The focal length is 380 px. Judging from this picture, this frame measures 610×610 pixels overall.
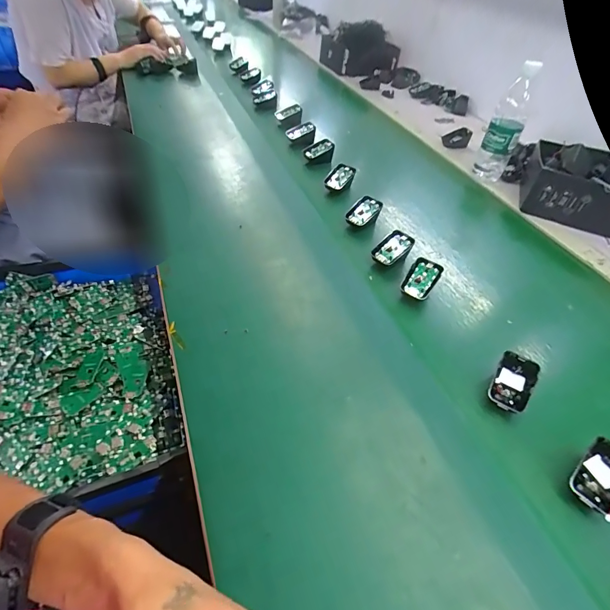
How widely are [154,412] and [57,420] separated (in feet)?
0.467

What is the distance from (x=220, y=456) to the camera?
0.419 metres

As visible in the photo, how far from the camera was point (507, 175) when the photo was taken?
0.873 meters

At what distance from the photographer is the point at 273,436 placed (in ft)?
1.385

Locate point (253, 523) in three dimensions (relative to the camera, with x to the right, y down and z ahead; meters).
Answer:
(-0.051, 0.215, 0.370)

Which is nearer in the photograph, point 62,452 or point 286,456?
point 286,456

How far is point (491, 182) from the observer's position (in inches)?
34.15

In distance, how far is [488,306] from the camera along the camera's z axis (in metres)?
0.574

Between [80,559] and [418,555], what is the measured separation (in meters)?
0.270

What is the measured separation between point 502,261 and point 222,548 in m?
0.738

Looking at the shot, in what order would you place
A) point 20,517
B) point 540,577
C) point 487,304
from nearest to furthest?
point 20,517 → point 540,577 → point 487,304

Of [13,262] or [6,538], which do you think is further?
[13,262]

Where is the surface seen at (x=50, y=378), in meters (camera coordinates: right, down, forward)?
(-0.397, 0.115, 0.587)

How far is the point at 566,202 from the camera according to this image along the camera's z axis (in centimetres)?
71.7

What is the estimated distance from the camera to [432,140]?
3.269 ft

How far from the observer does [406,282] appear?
22.24 inches

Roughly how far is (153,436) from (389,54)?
1.525 metres

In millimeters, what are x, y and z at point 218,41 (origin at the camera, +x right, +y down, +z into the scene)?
(-365, -1118, 1598)

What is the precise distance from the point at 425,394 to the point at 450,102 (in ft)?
3.791

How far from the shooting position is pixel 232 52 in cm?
165.1

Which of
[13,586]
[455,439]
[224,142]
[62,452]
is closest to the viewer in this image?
[13,586]

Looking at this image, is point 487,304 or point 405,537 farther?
point 487,304

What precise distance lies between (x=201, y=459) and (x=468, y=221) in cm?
75.9
